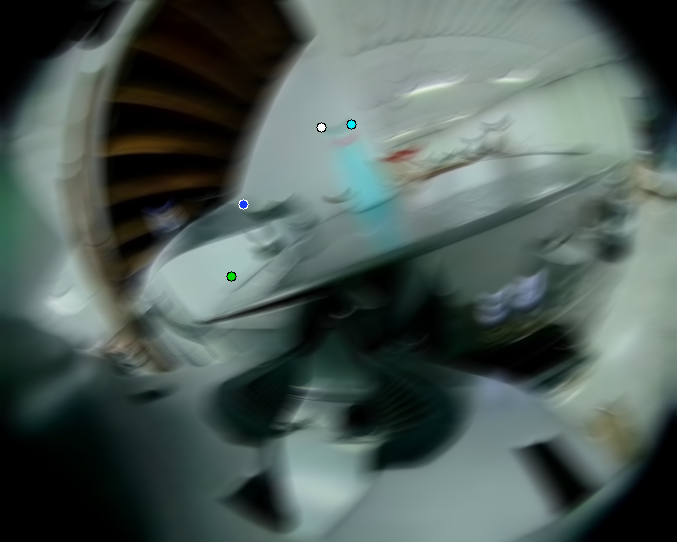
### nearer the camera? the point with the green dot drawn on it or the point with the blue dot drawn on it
point with the green dot drawn on it

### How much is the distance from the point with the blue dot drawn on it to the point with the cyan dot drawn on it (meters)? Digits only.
1.305

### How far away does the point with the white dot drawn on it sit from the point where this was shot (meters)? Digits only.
1.160

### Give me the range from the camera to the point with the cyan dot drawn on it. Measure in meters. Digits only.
1.157

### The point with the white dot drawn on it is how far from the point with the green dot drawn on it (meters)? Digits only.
1.506

